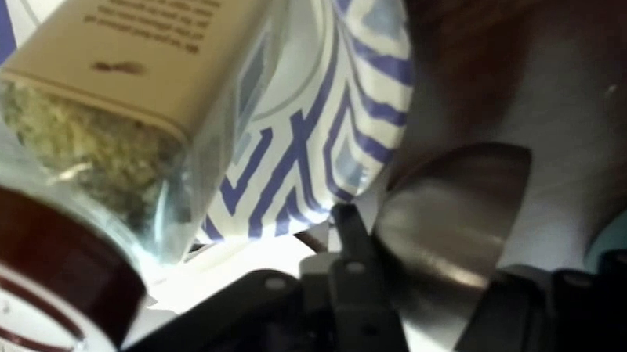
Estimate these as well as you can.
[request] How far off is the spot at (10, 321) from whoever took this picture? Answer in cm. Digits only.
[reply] 9.3
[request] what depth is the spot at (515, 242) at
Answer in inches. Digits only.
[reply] 8.7
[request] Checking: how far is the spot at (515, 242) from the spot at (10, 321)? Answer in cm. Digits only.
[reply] 18.0
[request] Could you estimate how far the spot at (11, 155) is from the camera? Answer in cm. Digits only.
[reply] 9.4
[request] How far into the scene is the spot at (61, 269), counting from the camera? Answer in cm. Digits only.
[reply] 8.4
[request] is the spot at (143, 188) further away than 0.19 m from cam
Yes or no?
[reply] No
